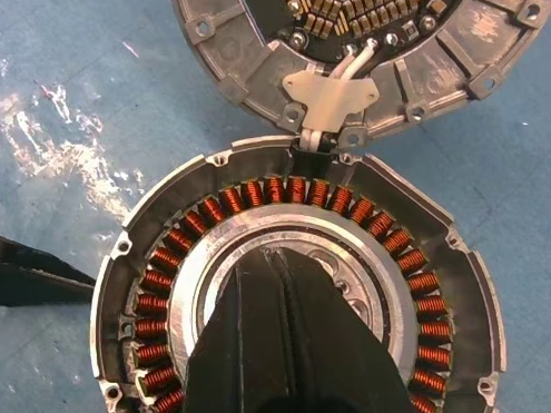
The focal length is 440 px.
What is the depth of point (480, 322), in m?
0.11
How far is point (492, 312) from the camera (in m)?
0.10
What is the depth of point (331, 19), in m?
0.11
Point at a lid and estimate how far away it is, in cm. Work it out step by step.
Position in the image: (348, 46)
Edge pixels: (193, 48), (524, 48)
Span in the image = 524 - 193 = 331 px
Physical span ~ 8.2 cm
Depth = focal length * physical span / span in the image = 440 * 8.2 / 331 = 10.9 cm
